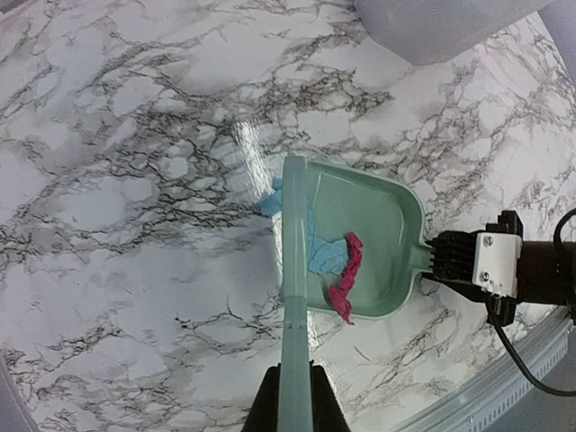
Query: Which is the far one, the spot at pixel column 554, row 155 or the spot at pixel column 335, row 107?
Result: The spot at pixel column 554, row 155
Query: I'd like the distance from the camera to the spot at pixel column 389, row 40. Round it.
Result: 31 cm
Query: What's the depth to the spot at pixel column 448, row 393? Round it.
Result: 32 cm
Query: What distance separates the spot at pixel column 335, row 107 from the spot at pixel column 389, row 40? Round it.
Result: 12 cm
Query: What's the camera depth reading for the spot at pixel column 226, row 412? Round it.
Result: 27 cm
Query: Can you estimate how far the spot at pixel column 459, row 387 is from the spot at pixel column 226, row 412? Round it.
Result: 30 cm
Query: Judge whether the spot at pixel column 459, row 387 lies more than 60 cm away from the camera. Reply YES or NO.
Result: NO
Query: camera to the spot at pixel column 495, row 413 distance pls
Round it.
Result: 34 cm
